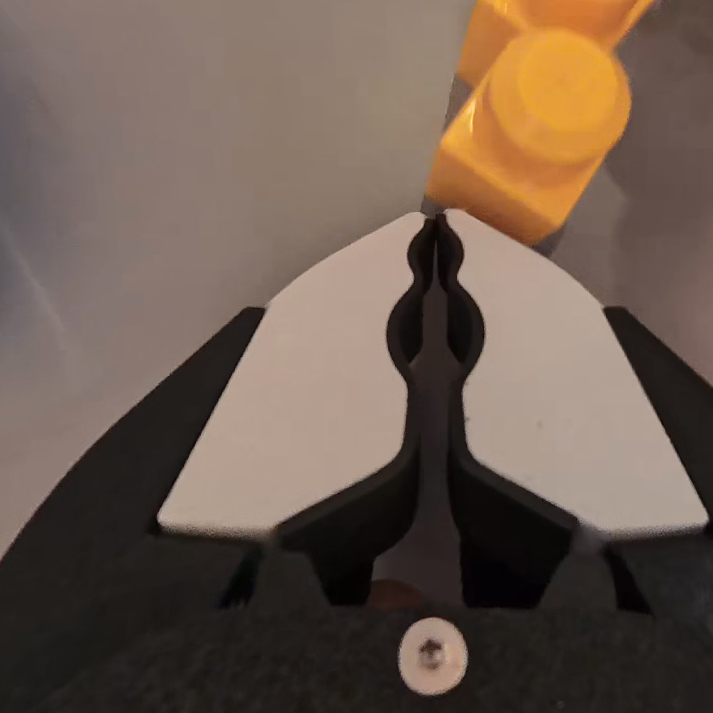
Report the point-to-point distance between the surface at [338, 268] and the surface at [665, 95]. 4.7 inches
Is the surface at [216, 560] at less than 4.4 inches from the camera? yes
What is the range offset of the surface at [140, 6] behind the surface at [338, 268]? 1.9 inches
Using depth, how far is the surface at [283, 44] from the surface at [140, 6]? 1.6 inches
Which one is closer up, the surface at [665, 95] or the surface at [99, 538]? the surface at [99, 538]
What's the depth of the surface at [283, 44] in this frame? 6.0 inches
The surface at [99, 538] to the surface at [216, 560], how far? 0.5 inches
